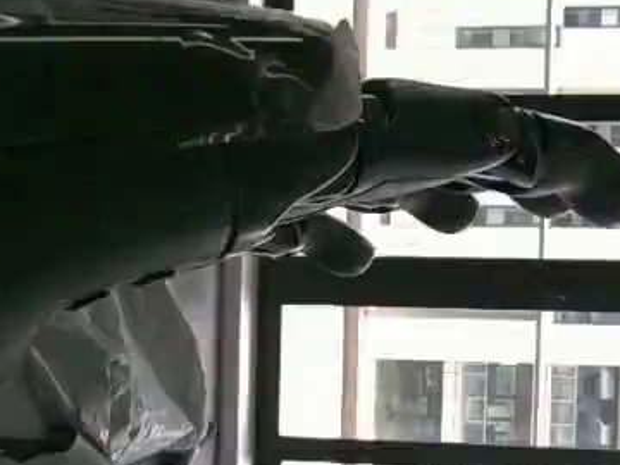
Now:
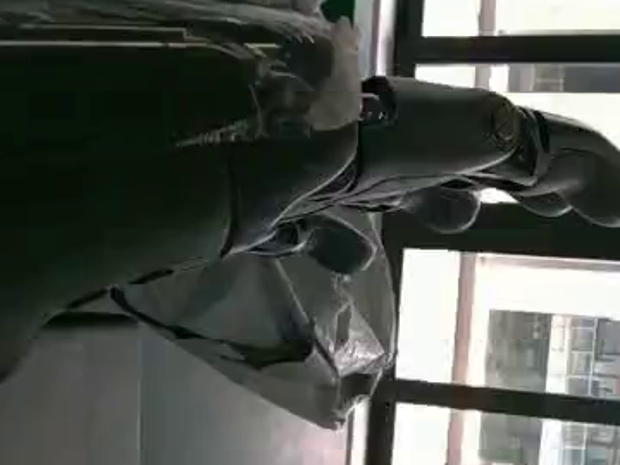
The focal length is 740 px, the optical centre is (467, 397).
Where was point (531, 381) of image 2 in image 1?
[425, 429]
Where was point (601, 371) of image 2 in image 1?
[495, 414]
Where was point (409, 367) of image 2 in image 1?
[293, 425]
